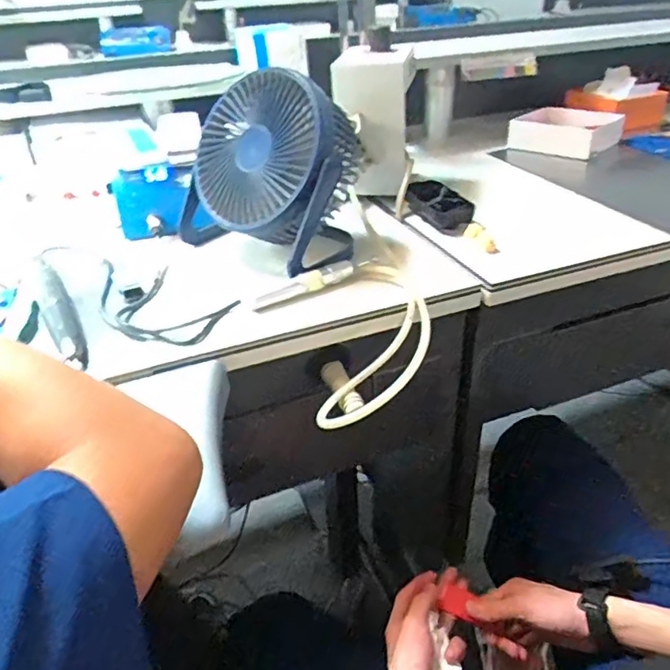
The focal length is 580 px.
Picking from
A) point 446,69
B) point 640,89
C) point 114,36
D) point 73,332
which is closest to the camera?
point 73,332

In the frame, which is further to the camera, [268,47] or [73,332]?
[268,47]

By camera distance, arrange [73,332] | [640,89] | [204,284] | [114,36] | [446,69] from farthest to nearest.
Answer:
[114,36]
[640,89]
[446,69]
[204,284]
[73,332]

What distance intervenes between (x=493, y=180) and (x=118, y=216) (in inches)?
20.13

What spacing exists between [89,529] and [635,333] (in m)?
0.74

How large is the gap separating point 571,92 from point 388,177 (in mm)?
561

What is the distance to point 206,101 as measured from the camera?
0.77 metres

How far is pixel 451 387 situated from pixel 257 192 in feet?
1.36

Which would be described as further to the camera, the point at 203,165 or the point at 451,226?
the point at 451,226

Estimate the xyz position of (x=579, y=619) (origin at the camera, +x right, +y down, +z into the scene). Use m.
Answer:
(0.242, 0.282, 0.578)

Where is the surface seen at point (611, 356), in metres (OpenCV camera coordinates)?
(0.381, 0.030, 0.804)

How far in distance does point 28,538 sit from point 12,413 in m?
0.10

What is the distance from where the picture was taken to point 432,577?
0.63 m

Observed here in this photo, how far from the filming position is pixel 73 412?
0.31 metres

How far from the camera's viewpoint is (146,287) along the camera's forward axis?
577 millimetres

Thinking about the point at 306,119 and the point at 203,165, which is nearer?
the point at 306,119

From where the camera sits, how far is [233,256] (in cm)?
62.9

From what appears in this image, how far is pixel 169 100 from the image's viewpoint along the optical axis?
782mm

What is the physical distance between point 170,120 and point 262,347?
0.41 m

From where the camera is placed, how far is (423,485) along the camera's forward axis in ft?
3.08

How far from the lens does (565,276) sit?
60.4cm

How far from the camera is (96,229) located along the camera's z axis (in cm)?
66.7

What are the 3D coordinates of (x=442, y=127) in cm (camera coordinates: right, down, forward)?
(18.7, -36.3, 101.8)
